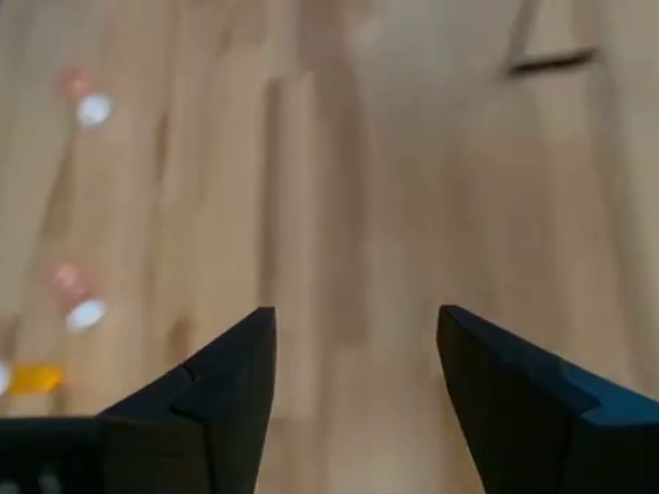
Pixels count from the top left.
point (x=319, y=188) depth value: 35.3 cm
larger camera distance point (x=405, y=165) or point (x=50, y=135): point (x=50, y=135)
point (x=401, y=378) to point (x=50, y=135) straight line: 39.3 cm
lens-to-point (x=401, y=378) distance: 30.9 cm
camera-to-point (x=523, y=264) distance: 31.0 cm
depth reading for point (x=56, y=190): 40.5 cm
